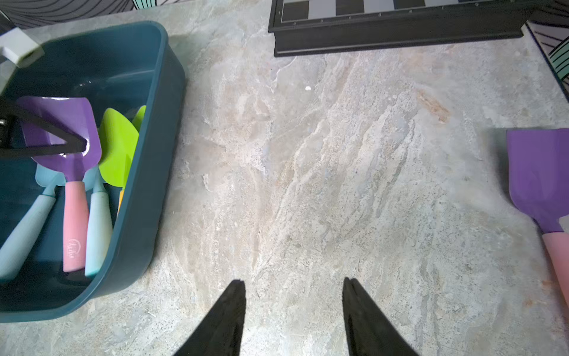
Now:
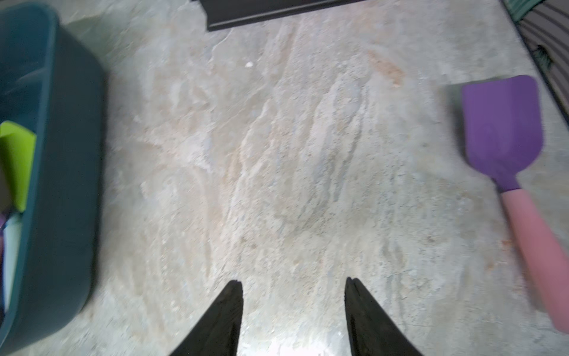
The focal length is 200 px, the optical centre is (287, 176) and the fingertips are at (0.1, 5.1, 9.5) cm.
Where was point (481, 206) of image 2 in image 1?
[521, 244]
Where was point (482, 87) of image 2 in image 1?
[527, 134]
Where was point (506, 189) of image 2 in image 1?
[547, 231]
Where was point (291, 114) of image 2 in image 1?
[342, 135]
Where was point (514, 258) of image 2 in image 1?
[554, 299]
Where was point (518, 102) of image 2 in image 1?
[562, 152]
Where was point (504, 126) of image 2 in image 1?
[547, 172]
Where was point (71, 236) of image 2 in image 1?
[148, 210]
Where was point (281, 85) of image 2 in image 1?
[335, 109]
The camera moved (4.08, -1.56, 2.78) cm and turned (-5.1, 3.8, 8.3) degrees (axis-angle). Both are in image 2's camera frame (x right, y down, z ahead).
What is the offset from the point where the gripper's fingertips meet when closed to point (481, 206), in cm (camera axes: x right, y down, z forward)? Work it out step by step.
Match in image 1: (521, 244)
Lens distortion: small, but non-square pixels can throw off triangulation
Depth by eye: about 19.3 cm
Right of the camera: about 18.8 cm
Down from the camera: about 2.7 cm
Offset = (right, down, depth) - fingertips = (18.8, 2.7, 19.3) - (0.1, 5.1, 9.5) = (18.7, -2.4, 9.8) cm
If I closed now, would that point be between the fingertips? no
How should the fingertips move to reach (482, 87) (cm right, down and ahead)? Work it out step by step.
Match in image 1: (527, 134)
Lens distortion: small
Without the rotation = (527, 134) rotated by (5.1, -3.8, -8.3) degrees = (494, 87)
Disparity in x = 494 - 482 = 12 px
Pixels from centre = 494 - 287 = 207 px
Depth = (focal length * move right - pixels from centre * move ahead) / disparity = (200 * 4.08 - 207 * 2.78) / 12 = (816 - 575.46) / 12 = 240.54 / 12 = 20.0 cm
Right of the camera: about 19.6 cm
Down from the camera: about -8.4 cm
Offset = (right, down, depth) - fingertips = (19.6, -8.4, 20.0) - (0.1, 5.1, 9.5) = (19.5, -13.5, 10.5) cm
If I closed now, would that point be between the fingertips? no
